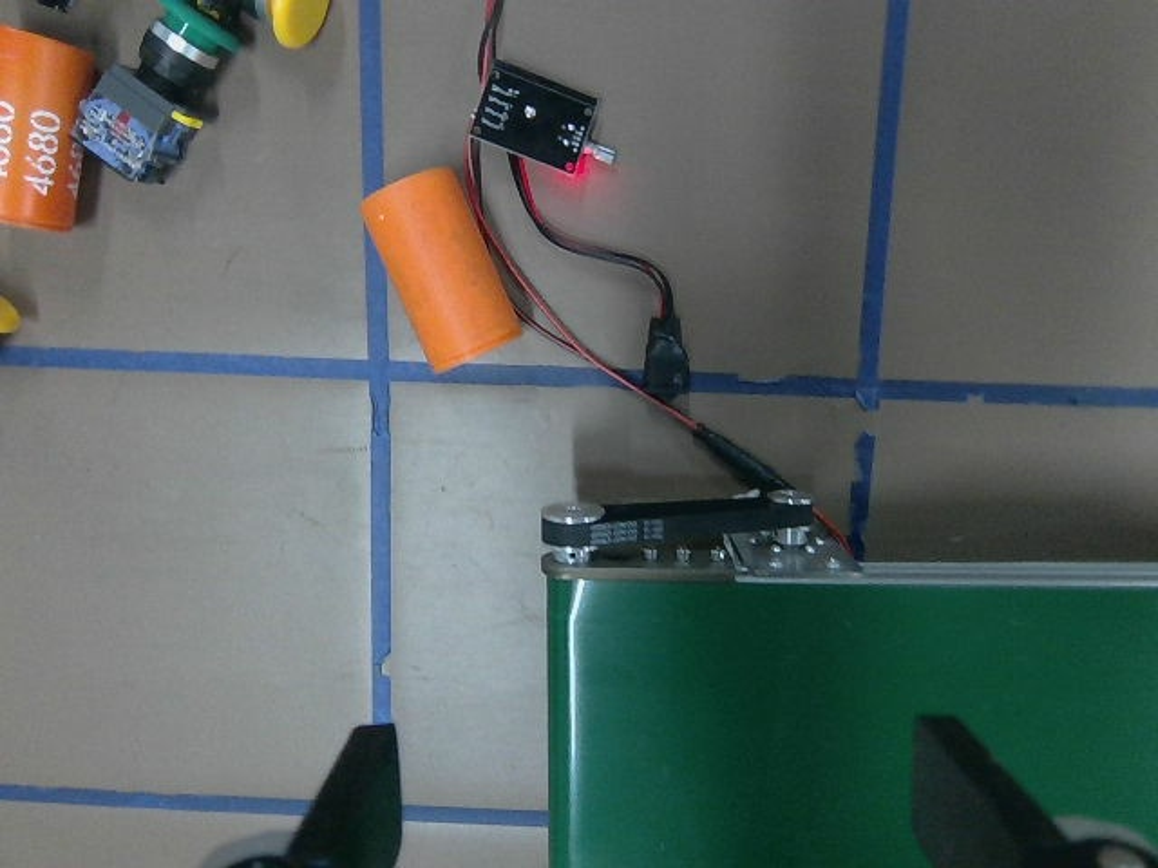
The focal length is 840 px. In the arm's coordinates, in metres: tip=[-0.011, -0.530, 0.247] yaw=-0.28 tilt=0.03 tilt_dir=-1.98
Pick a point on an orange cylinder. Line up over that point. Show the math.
Orange cylinder: pixel (427, 239)
Where the gripper would land: (614, 475)
Error right in the image: about -0.080 m
Error up in the image: about 0.112 m
Image right, in the arm's axes = (cos(yaw), sin(yaw)) = (cos(-0.28), sin(-0.28)) = (0.961, -0.276)
Image up, in the arm's axes = (-sin(yaw), cos(yaw)) = (0.276, 0.961)
Move = error right * image right + error up * image up = -0.080 * (0.961, -0.276) + 0.112 * (0.276, 0.961) = (-0.046, 0.130) m
Target = tip + move = (-0.011, -0.530) + (-0.046, 0.130) = (-0.057, -0.400) m
Distance to move = sqrt((-0.046)^2 + 0.130^2) = 0.138 m
Lined up before the move (within 0.02 m)? 0.138 >= 0.02, so no
